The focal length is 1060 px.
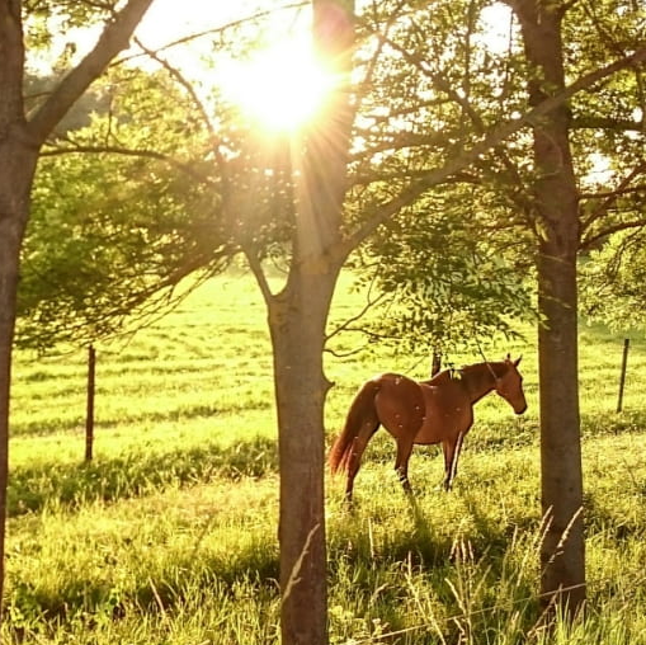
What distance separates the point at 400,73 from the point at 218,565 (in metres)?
5.75

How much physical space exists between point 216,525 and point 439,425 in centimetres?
550

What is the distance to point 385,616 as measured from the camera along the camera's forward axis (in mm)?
8748

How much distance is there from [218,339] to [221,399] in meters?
14.1

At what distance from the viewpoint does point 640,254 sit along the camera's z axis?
12604 millimetres

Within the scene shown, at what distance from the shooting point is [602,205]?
28.6 ft

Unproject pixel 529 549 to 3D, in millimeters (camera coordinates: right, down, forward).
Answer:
(1220, 1336, 6191)

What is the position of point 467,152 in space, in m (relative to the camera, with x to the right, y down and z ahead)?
(0.74, -0.87, 5.43)

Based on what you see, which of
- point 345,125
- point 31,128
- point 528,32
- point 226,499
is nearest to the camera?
point 31,128

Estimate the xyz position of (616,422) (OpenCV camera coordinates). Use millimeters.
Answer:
(7288, 2476, 26128)

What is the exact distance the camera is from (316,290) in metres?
5.70

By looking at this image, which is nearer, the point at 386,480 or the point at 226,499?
the point at 226,499

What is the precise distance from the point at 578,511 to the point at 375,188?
9.32 ft

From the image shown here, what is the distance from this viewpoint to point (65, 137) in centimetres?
647

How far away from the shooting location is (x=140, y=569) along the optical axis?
9.98 meters

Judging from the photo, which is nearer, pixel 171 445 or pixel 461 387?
pixel 461 387

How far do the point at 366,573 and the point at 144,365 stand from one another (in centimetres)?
2764

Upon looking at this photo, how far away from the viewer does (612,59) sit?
8.76 m

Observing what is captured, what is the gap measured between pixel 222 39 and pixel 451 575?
5.59 m

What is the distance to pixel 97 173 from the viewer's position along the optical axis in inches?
245

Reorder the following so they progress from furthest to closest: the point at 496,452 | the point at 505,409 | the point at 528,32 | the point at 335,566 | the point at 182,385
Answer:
the point at 182,385 > the point at 505,409 > the point at 496,452 > the point at 335,566 > the point at 528,32

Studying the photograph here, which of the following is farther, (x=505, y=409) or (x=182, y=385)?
(x=182, y=385)

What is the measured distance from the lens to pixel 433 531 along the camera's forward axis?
11.9 metres
